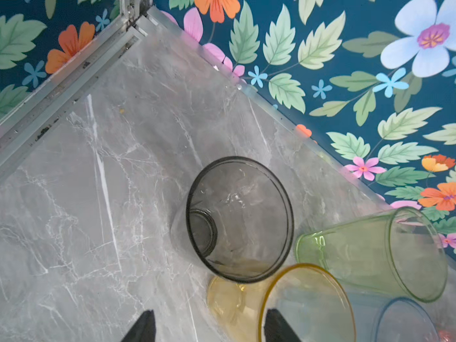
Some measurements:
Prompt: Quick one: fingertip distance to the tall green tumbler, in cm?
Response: 19.2

